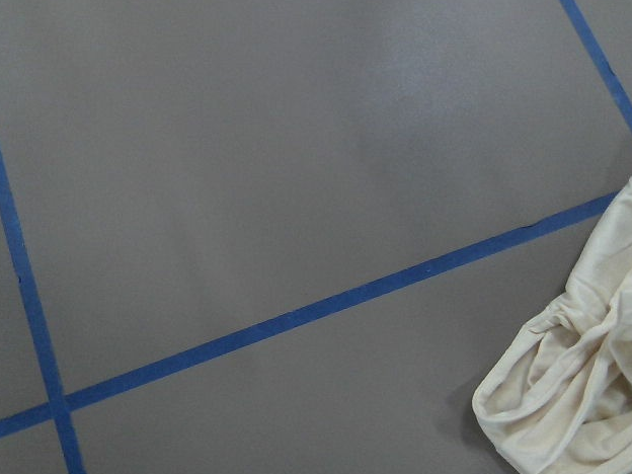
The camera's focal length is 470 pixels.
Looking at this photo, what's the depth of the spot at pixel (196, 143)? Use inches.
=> Around 12.0 inches.
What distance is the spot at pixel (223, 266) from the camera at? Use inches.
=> About 11.4 inches.
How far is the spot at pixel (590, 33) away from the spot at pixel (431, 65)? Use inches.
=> Looks like 4.5 inches.
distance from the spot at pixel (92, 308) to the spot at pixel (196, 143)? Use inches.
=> 4.7 inches
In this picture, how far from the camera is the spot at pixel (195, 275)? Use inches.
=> The depth is 11.4 inches.
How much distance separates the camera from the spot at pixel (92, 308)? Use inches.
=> 11.2 inches or so.
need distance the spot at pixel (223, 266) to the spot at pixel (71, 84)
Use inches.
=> About 6.3 inches apart.
